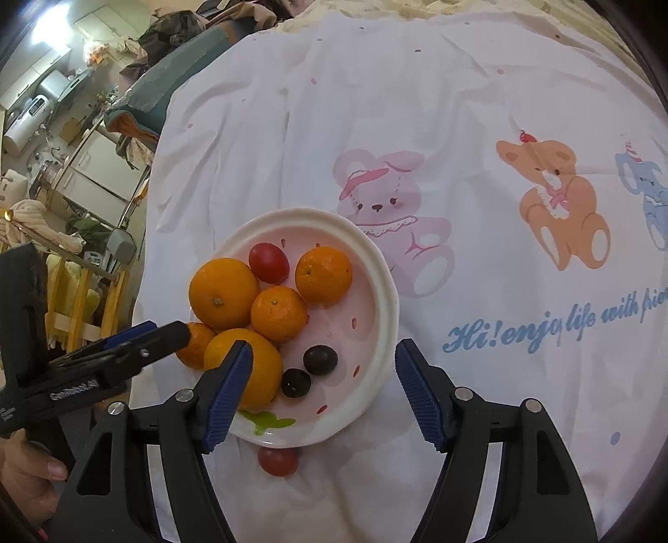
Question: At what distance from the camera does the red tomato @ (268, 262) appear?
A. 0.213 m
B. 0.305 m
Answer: A

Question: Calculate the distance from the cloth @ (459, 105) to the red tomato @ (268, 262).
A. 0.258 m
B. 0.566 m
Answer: A

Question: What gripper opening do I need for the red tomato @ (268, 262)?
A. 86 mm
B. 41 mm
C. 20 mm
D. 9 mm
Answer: B

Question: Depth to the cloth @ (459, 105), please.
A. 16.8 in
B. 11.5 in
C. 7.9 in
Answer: C

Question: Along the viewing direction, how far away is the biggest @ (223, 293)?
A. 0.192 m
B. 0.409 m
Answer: A

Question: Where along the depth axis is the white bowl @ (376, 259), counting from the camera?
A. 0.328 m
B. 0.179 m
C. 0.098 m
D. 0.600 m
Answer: B

